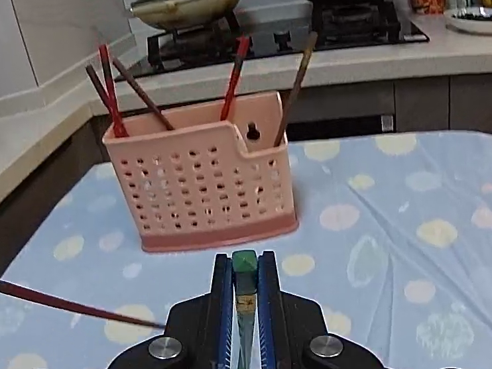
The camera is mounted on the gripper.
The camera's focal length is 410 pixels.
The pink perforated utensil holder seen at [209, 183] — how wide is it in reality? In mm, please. Just about 177 mm.
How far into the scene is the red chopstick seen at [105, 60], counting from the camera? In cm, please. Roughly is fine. Its depth is about 42 cm.
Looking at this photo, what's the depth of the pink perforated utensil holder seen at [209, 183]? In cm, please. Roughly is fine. It's 42 cm away.
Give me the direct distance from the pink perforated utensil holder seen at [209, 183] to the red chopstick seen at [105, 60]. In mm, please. Best guess: 176 mm.
